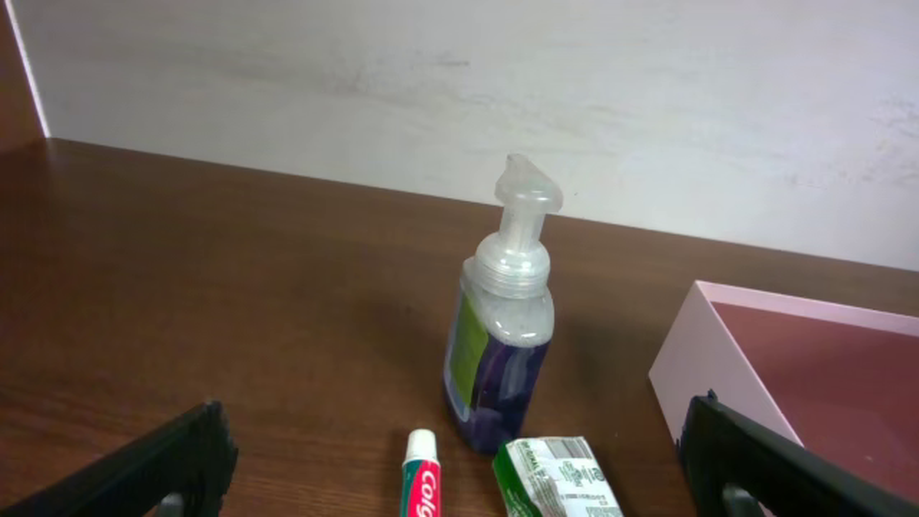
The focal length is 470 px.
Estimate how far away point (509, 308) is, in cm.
24.6
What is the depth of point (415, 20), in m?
0.525
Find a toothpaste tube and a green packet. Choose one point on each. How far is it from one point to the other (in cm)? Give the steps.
Toothpaste tube: at (420, 466), depth ≈ 25.0 cm
Green packet: at (553, 483), depth ≈ 23.8 cm
Difference in the image plane ≈ 7.0 cm
Depth difference = 25.0 - 23.8 = 1.2 cm
Total distance = sqrt(difference in the image plane^2 + depth difference^2) = sqrt(7.0^2 + 1.2^2) = 7.1 cm
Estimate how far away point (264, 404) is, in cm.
29.7
